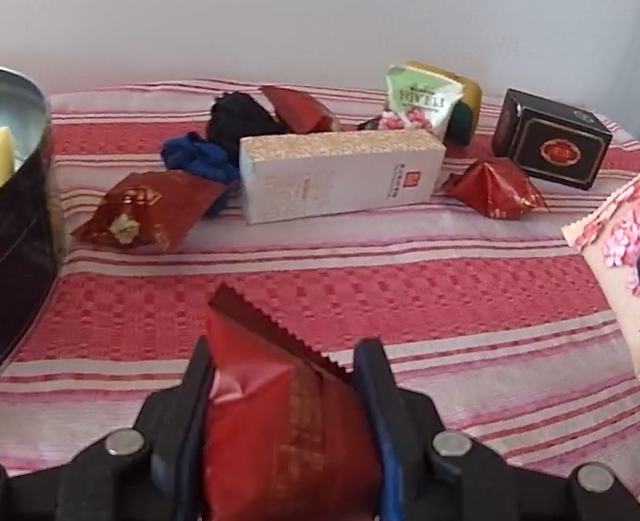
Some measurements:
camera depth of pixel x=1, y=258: 6 inches
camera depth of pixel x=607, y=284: 7 inches
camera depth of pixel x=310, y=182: 10 inches
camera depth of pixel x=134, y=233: 8 inches
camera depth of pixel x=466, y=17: 18 inches
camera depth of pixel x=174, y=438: 3 inches
